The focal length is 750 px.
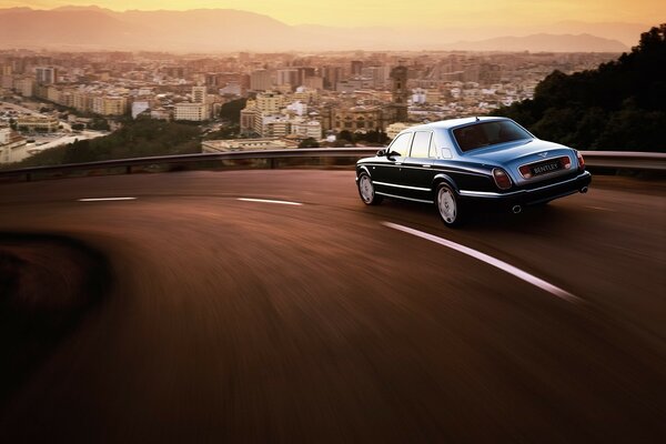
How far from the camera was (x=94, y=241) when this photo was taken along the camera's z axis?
37.0ft

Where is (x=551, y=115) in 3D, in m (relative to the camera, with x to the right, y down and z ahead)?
(9.90, -4.81, 34.16)

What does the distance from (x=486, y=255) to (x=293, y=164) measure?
19.3 metres

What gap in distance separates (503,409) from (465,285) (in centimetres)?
301

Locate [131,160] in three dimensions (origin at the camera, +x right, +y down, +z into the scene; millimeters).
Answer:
(-7706, -2357, 28797)

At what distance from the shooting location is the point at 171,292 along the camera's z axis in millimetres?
7402

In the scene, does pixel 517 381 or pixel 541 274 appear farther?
pixel 541 274

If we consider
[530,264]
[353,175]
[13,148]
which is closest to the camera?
[530,264]

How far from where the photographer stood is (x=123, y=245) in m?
10.7

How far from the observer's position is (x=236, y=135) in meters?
30.2

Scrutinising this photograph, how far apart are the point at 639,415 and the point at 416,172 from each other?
7855 millimetres

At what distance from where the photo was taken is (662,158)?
44.2ft

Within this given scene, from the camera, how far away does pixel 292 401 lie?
166 inches

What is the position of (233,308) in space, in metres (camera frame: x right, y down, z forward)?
(-0.87, 0.75, 6.57)

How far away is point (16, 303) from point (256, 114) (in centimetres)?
2623

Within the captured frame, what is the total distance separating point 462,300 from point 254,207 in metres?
8.84

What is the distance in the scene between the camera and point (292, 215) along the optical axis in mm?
12805

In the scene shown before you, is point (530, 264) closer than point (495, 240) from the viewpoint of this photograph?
Yes

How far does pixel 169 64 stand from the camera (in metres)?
59.2

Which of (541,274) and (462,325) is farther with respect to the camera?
(541,274)

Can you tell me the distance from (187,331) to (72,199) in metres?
16.7

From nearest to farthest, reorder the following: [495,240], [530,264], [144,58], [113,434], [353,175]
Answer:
1. [113,434]
2. [530,264]
3. [495,240]
4. [353,175]
5. [144,58]

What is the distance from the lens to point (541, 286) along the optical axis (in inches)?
263
